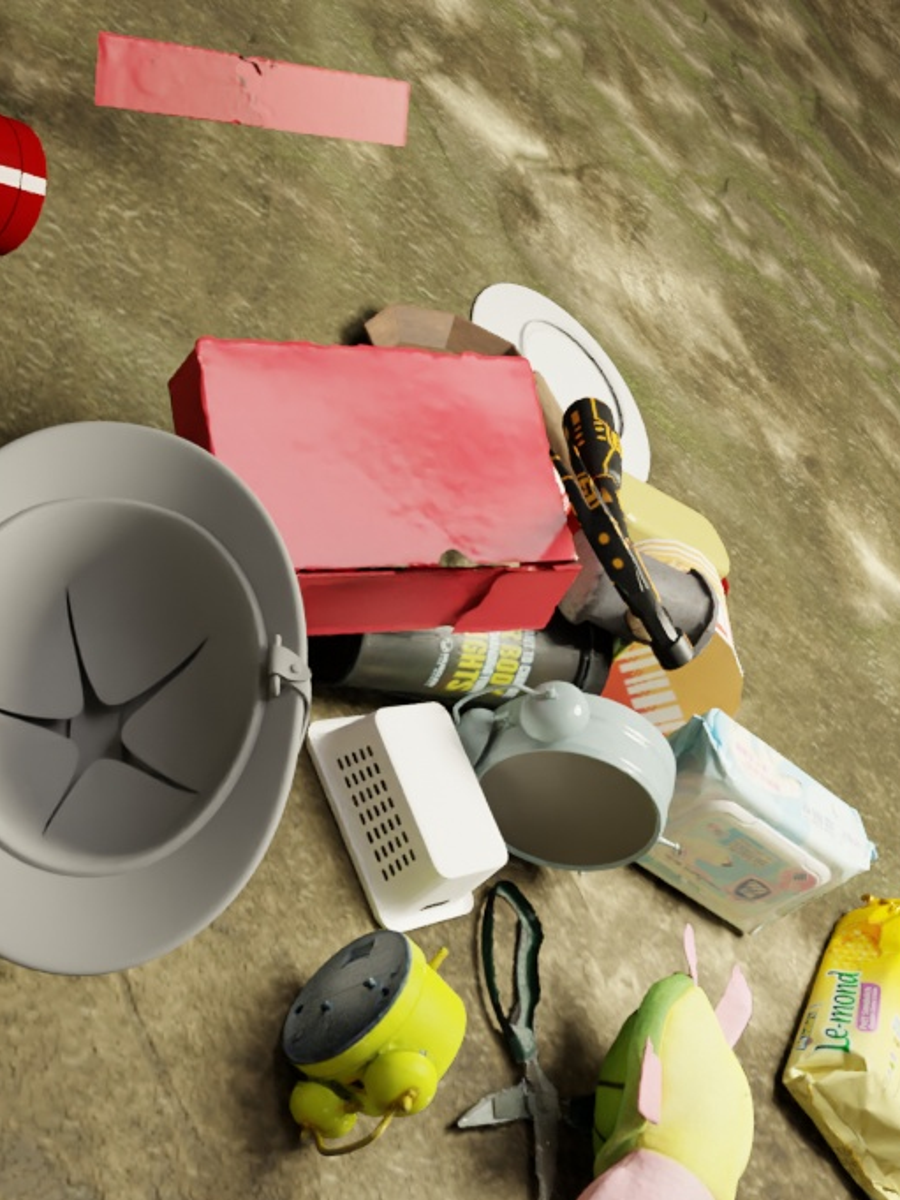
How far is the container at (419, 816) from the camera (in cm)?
92.0
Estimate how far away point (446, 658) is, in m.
0.95
